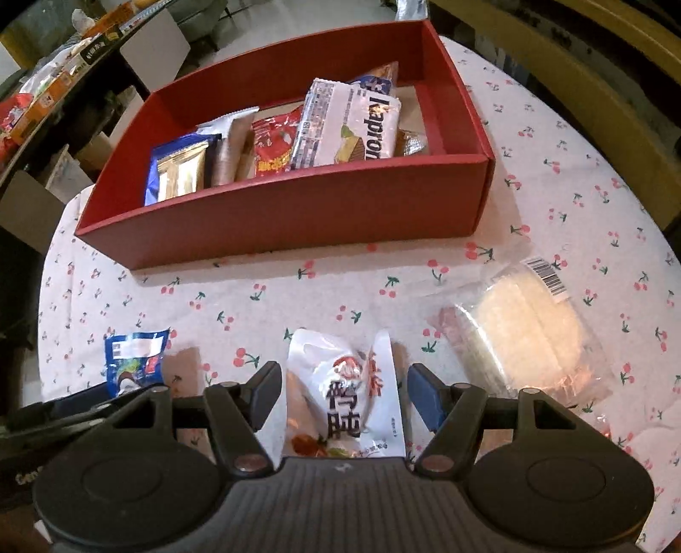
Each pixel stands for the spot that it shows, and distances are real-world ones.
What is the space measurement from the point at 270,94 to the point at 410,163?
0.221m

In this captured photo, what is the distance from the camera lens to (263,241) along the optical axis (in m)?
0.196

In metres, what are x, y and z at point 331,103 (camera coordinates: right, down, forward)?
(-0.007, -0.115, 0.164)

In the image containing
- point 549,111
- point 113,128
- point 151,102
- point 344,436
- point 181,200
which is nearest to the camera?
point 344,436

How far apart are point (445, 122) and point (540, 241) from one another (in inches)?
4.14

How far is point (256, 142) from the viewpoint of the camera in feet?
0.687

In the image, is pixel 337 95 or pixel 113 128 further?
pixel 113 128

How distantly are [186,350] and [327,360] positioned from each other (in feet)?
0.374

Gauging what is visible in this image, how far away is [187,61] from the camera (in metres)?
1.063

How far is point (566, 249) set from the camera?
0.166 m

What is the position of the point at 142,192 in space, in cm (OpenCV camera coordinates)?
(-19.0, -9.8, 24.5)

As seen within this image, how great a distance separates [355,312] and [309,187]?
0.075 meters

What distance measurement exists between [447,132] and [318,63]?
0.141 meters

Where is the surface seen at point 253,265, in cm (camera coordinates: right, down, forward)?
(-6.1, -2.1, 20.9)

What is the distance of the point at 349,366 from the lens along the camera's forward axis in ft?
0.455

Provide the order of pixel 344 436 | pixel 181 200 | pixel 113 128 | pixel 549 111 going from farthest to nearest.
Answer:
pixel 113 128 → pixel 549 111 → pixel 181 200 → pixel 344 436

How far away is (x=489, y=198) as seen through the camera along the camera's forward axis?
19.0 cm

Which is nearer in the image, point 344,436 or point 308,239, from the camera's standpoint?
point 344,436

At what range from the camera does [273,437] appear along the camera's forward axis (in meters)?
0.159

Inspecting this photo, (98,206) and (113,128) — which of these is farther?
(113,128)

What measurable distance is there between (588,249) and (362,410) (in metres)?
0.176

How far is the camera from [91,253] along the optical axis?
0.878ft

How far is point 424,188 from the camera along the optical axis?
0.143 m
